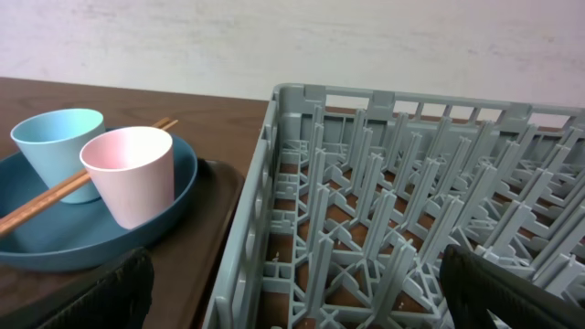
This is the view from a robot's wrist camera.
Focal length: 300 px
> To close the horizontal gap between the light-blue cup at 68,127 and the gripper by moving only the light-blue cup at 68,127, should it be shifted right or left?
Right
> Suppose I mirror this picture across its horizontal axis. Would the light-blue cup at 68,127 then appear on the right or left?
Left
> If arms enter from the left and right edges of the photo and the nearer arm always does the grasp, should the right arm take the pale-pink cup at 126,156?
No
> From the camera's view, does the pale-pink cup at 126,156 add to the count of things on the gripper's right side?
No
